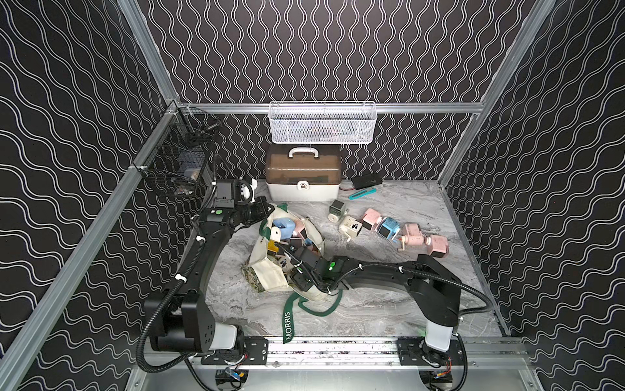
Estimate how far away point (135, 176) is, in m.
0.705
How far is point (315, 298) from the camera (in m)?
0.802
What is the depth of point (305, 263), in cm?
64.8
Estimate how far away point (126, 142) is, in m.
0.720
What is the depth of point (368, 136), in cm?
92.3
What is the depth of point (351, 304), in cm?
85.3
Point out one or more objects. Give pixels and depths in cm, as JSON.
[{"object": "green pencil sharpener", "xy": [337, 209], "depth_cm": 101.5}, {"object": "cream white pencil sharpener", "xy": [349, 226], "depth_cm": 100.3}, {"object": "white wire mesh basket", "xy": [353, 121], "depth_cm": 61.1}, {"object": "black wire basket", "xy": [173, 163], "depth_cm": 95.3}, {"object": "teal utility knife", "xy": [359, 194], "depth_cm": 116.6}, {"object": "black battery pack", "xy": [363, 181], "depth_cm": 120.1}]
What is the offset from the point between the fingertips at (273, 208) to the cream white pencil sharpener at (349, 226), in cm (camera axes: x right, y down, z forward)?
28.3, 7.8, 17.6
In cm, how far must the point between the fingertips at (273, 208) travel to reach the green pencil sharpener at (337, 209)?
29.9
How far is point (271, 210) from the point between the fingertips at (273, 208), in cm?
2.8
